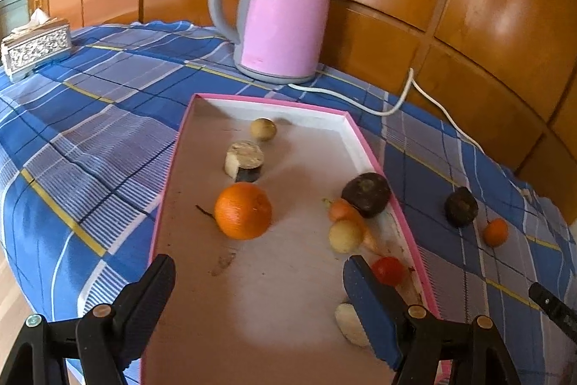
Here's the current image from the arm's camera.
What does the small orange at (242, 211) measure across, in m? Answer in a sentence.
The real width of the small orange at (242, 211) is roughly 0.038 metres.
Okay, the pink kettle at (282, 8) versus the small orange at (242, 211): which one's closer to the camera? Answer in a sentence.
Between the pink kettle at (282, 8) and the small orange at (242, 211), the one closer to the camera is the small orange.
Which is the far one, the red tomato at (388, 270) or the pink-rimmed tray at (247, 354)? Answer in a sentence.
Between the red tomato at (388, 270) and the pink-rimmed tray at (247, 354), the object deeper in the scene is the red tomato.
